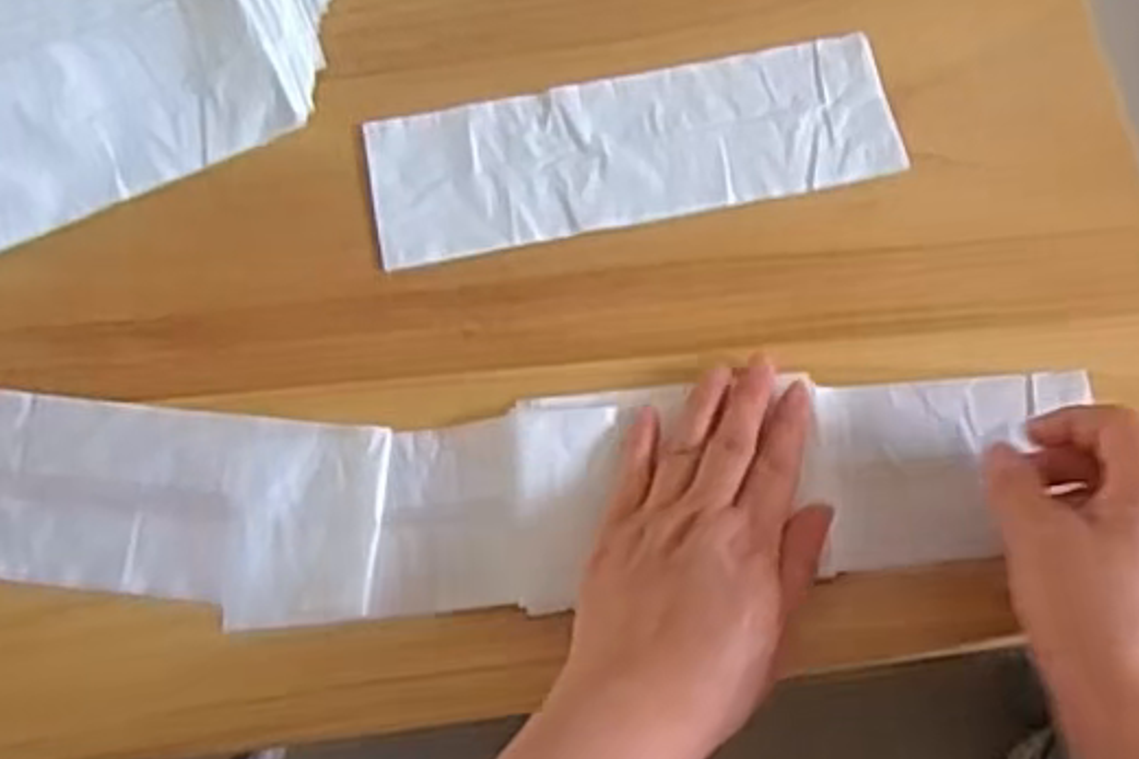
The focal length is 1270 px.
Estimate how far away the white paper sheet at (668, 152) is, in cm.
61.5
